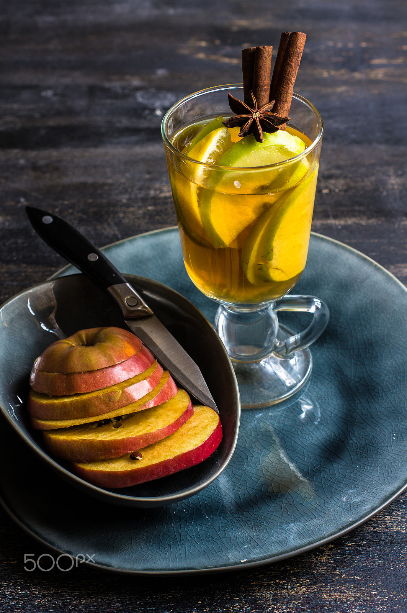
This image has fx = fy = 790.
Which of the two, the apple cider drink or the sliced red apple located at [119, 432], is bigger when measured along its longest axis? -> The apple cider drink
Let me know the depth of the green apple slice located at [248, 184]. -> About 13.5 in
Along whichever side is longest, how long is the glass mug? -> About 6.0 in
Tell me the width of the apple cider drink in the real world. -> About 2.4 in
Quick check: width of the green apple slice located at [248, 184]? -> About 1.2 in
